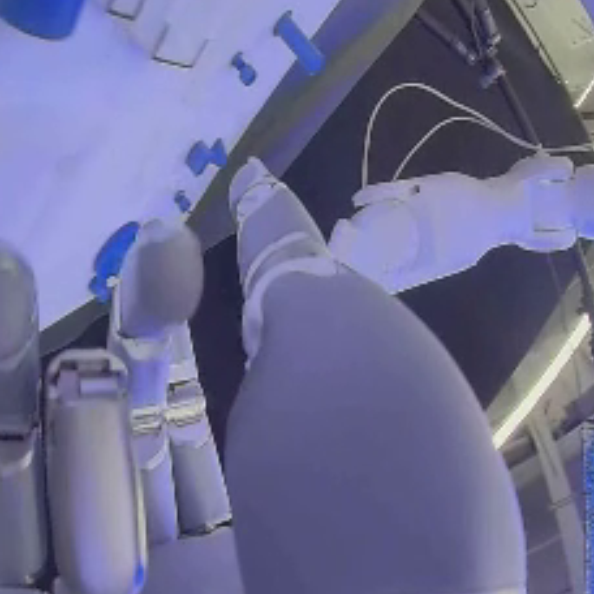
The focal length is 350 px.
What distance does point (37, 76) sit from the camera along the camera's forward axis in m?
0.115

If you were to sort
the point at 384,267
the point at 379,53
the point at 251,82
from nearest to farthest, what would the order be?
1. the point at 251,82
2. the point at 384,267
3. the point at 379,53

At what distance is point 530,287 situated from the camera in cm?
96.9

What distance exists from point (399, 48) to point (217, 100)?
22.86 inches

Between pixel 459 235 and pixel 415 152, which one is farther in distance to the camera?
pixel 415 152

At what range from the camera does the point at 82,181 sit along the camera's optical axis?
0.650 ft

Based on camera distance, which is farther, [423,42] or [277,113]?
[423,42]

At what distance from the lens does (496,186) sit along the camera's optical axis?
46.0cm

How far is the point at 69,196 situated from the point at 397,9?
56.1 centimetres

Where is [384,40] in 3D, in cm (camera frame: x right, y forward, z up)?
(17.7, 60.5, 38.8)

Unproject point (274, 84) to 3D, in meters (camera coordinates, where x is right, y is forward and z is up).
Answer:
(-0.019, 0.356, 0.184)

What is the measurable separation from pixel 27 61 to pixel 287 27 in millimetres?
197

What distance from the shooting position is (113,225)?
282 millimetres

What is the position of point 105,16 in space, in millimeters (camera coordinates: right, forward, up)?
(-82, 126, 105)

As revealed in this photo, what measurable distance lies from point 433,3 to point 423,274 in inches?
21.67

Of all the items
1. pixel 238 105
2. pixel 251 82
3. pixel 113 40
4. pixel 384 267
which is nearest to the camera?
pixel 113 40

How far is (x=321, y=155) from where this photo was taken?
2.606 feet

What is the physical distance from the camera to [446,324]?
1024mm

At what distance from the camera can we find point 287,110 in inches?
18.74

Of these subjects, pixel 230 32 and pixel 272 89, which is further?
pixel 272 89

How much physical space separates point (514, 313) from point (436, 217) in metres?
0.759

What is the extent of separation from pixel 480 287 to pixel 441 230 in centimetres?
65.7

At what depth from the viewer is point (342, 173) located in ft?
2.617
